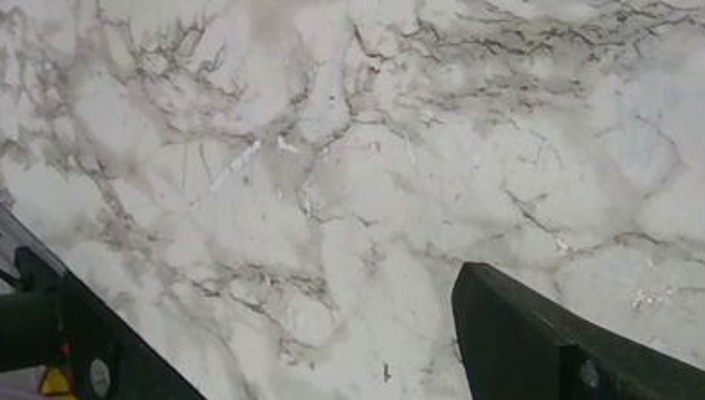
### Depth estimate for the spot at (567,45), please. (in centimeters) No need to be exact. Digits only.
30

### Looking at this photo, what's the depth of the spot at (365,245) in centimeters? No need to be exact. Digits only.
38

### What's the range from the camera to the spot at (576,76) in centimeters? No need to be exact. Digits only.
30

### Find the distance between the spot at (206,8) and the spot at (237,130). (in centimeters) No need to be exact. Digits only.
8

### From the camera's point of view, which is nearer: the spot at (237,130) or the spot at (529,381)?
spot at (529,381)

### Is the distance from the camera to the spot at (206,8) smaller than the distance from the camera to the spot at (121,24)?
Yes.

